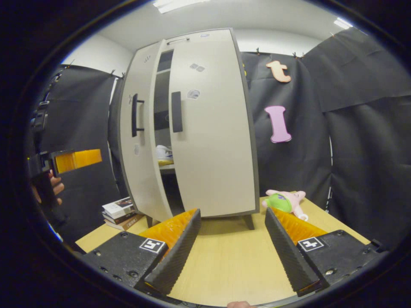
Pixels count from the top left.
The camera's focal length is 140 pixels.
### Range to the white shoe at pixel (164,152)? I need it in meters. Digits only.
0.475

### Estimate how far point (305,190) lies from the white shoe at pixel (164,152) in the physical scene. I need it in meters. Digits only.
1.033

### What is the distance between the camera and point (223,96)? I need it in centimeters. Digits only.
40.6

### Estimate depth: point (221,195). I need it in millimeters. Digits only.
428

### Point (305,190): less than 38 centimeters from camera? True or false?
False.

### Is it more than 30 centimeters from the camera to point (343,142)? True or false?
True.

